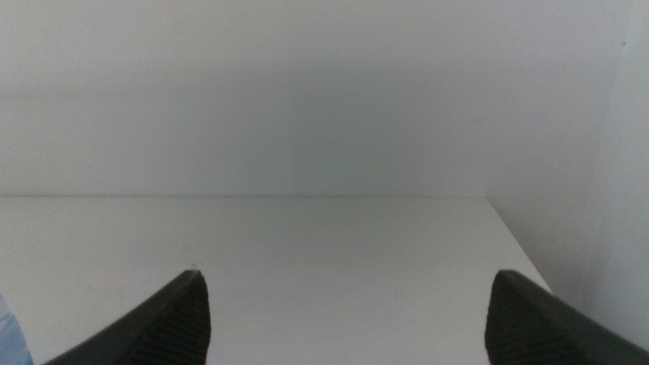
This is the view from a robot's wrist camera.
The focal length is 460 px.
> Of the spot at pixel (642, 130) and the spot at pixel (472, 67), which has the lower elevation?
spot at pixel (642, 130)
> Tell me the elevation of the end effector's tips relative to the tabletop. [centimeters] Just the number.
19.8
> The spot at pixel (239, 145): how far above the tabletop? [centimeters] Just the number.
8.0
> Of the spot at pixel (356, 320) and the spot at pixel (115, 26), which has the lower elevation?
spot at pixel (356, 320)
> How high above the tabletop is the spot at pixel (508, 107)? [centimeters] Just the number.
13.6
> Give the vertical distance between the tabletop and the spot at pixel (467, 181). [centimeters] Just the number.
3.0
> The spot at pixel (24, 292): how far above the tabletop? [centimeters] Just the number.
0.0
